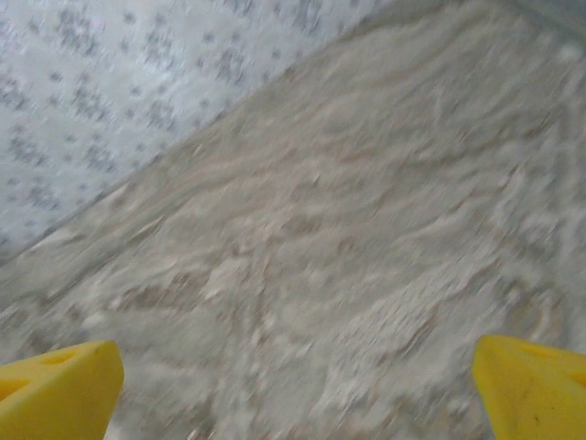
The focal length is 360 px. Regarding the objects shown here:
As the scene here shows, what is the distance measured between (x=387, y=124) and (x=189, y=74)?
0.768ft

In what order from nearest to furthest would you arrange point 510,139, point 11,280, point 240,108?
point 510,139 → point 240,108 → point 11,280

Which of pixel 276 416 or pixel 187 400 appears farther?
pixel 187 400

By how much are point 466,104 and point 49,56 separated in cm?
40.4

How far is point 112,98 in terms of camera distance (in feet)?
1.326

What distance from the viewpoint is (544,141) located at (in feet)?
0.811

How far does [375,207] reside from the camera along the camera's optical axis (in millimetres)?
288

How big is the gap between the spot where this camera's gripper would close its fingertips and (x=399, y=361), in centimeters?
15.4

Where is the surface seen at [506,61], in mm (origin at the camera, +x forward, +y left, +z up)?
(298, -178, 133)

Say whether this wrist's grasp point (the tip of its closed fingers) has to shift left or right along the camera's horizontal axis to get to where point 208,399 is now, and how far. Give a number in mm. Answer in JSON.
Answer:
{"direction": "left", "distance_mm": 69}

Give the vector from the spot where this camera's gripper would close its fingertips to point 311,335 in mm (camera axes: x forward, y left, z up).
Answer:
(168, -11, -49)

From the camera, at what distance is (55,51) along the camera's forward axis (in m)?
0.359

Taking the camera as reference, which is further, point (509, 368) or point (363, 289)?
point (363, 289)

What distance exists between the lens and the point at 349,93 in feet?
1.236

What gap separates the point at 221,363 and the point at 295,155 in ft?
0.681

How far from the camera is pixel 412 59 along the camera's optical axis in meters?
0.356

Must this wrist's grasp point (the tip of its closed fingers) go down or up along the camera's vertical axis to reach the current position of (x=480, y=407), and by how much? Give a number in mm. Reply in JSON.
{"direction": "down", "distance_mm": 66}

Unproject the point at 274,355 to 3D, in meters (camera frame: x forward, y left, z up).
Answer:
(0.271, 0.016, -0.103)

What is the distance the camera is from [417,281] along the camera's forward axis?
0.242m

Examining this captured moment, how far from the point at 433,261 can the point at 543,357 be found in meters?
0.172

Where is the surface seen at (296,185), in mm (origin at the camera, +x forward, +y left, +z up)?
(344, -1, 32)

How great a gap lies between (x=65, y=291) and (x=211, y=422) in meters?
0.292

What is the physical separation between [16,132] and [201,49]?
9.20 inches

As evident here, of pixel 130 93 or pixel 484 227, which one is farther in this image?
pixel 130 93

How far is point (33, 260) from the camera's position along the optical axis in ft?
1.714

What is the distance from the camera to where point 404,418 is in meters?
0.207

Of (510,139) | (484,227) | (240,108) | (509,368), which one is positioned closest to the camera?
(509,368)
